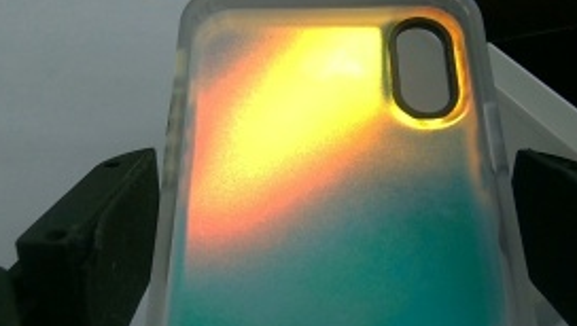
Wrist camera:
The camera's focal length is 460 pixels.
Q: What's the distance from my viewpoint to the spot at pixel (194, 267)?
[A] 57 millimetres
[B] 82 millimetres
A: B
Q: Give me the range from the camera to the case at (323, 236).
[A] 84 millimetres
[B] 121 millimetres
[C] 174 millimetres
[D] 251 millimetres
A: A
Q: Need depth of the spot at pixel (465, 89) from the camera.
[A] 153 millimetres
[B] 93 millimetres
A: B
